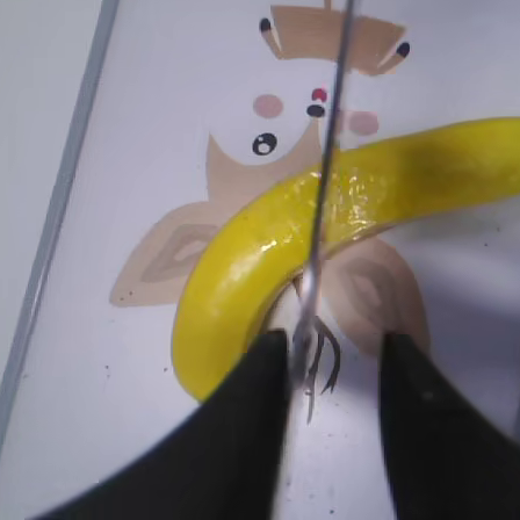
In which lateral direction, left or right, does the banana seen at <392, 178> sit relative to the gripper? -> To reach the banana seen at <392, 178>, the hand has to go right.
The banana seen at <392, 178> — depth, in centimetres? -> The z-distance from the camera to the banana seen at <392, 178> is 20.7 centimetres.
Report the horizontal and vertical correction that brings the gripper in line with the blade seen at <319, 201>. (in centimetres) -> The gripper is lined up with the blade seen at <319, 201> once it moves 0.4 centimetres left and 0.7 centimetres up.
Still short of the blade seen at <319, 201> after the jaws advance 20 centimetres straight ahead? Write 1 for yes and 0 for no. -> 0
by how far is the banana seen at <392, 178> above or below the gripper axis in the wrist cam image
(in centimetres) -> For the arm to point straight at the banana seen at <392, 178>, its up/down shift in the gripper's own frame is 1.6 centimetres up.
